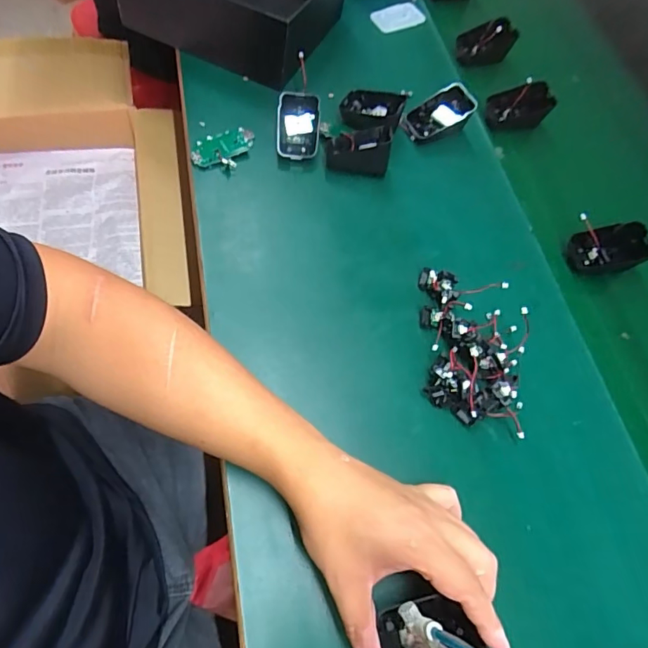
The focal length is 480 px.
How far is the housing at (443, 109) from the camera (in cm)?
54.4
